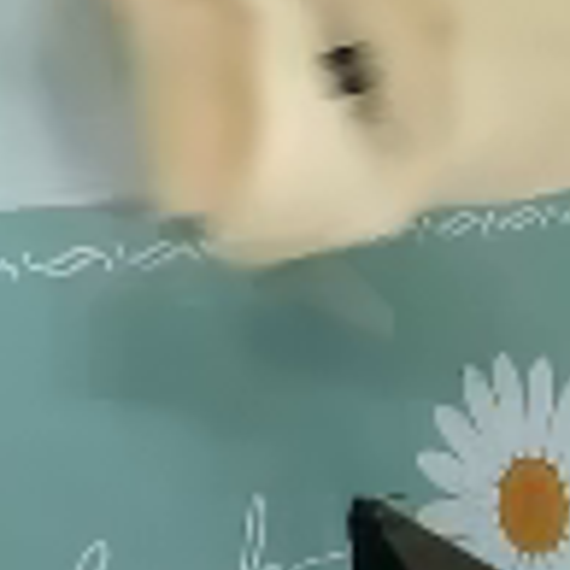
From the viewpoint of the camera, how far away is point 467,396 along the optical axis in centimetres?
55.0

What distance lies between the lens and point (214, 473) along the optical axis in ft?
1.560

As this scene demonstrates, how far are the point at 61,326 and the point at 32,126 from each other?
0.066 meters

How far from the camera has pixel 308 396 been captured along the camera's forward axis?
505 millimetres

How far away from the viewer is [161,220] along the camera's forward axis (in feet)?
1.574

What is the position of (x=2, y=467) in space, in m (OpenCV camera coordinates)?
(-0.087, 0.056, 0.430)

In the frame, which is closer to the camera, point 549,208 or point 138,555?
point 138,555

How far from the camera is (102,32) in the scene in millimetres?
479

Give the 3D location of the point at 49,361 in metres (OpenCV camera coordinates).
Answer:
(-0.075, 0.024, 0.446)

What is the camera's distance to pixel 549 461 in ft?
1.867

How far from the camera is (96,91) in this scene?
1.554 feet

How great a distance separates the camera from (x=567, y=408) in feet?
1.904

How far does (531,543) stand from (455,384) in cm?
7.0

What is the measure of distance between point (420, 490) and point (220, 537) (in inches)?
3.57

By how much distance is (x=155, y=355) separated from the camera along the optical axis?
47.0 cm

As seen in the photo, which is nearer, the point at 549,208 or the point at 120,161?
the point at 120,161

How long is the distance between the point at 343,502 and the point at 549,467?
10.5 centimetres

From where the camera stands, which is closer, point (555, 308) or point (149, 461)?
point (149, 461)

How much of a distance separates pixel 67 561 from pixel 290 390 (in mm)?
107

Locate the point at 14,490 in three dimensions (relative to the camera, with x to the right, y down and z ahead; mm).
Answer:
(-84, 64, 431)

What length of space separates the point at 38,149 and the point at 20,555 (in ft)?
0.429
